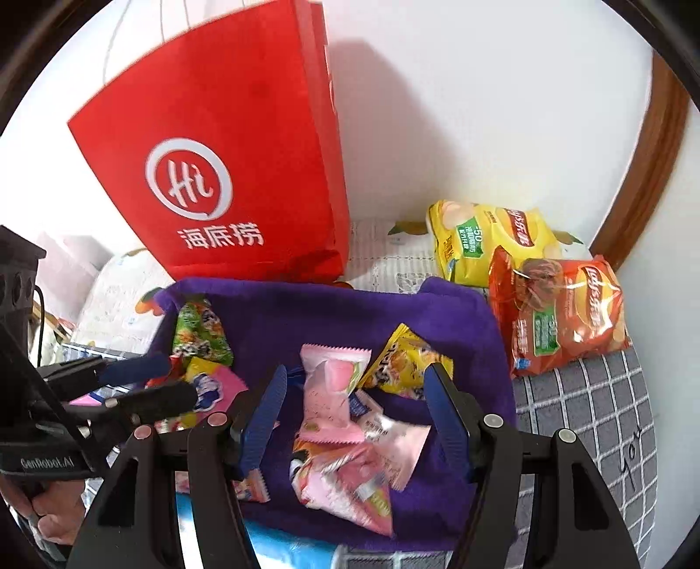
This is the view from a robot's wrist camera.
the purple felt bin near (306, 314) camera distance: 0.26 metres
distance between the orange chip bag near (564, 306) and the purple felt bin near (306, 314): 0.25 metres
farther from camera (pixel (475, 202) vs pixel (259, 130)): Pixel (475, 202)
the yellow chip bag near (485, 237) camera distance: 0.25 metres
